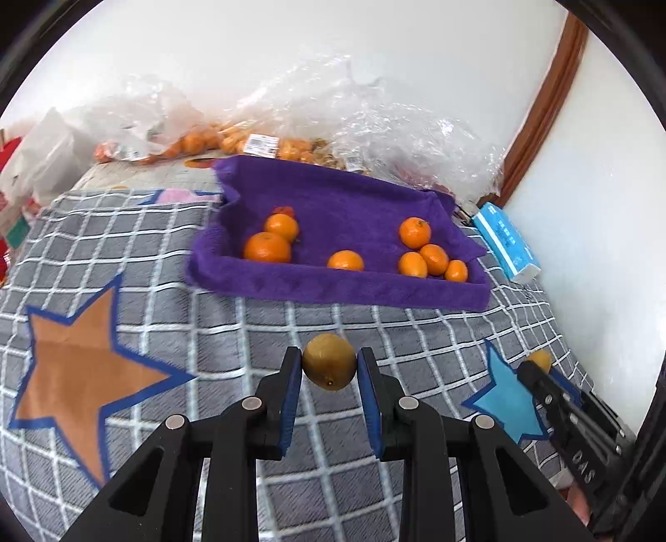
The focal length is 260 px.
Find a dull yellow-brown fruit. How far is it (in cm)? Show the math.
Location: (329, 360)
Endpoints: (306, 346), (353, 376)
Size in pixels = √((353 - 306)² + (376 - 346)²) = 56 px
Actual size ≈ 2.6 cm
Distance from the camera = focal length · actual size / size in pixels = 260 · 2.6 / 56 = 12.1 cm
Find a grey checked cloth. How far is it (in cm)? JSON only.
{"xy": [329, 490], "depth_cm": 13.1}
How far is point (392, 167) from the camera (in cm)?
40.1
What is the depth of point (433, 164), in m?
0.39
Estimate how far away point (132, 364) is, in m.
0.14
